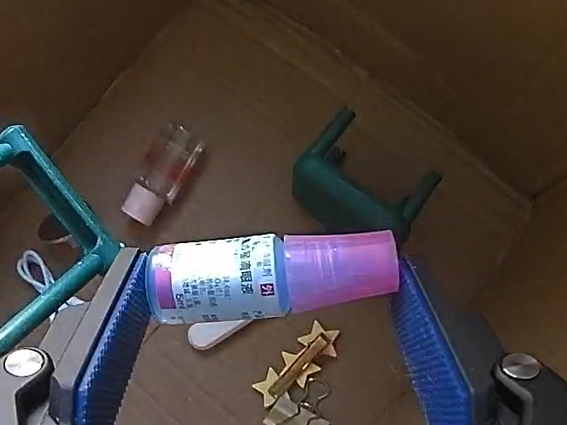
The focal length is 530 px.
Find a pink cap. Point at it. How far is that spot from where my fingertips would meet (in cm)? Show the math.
Where the fingertips would meet: pixel (260, 288), depth ≈ 12.9 cm
Pink cap: pixel (329, 268), depth ≈ 10.1 cm
Ahead = object depth - fingertip depth = 10.1 - 12.9 = -2.8 cm
Right of the fingertips ≈ 1.3 cm
Down from the fingertips ≈ -1.2 cm
Straight-line distance = √(ahead² + right² + down²) = √((-2.8)² + 1.3² + (-1.2)²) = 3.3 cm
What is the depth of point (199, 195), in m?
0.304
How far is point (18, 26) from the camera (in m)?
0.239
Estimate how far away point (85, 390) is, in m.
0.070
